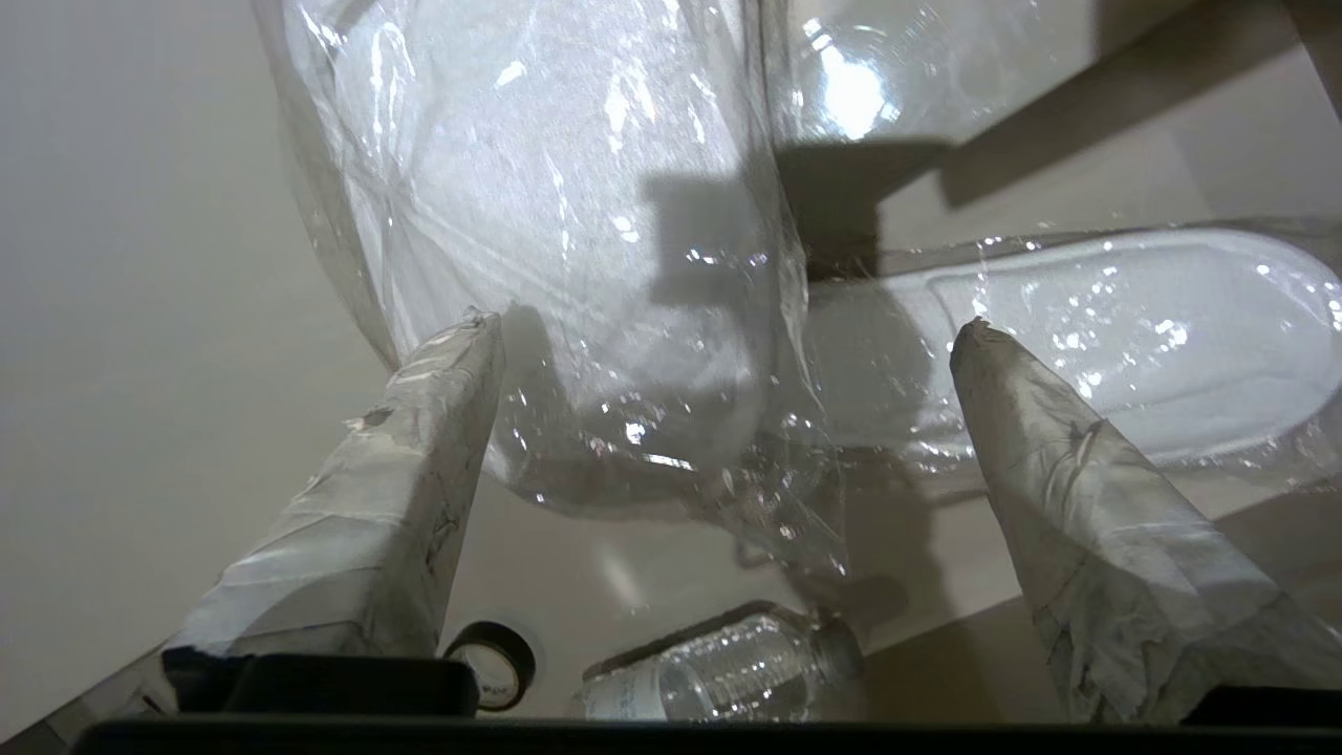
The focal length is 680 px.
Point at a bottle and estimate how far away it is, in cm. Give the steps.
Pixel: (757, 669)
Opposite edges: (626, 666), (861, 666)
Size in the image = 861 - 626 = 235 px
Physical size ~ 14.6 cm
Distance = focal length * physical size / size in the image = 680 * 14.6 / 235 = 42.2 cm
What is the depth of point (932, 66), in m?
0.318
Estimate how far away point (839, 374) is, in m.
0.343
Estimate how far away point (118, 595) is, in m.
0.484
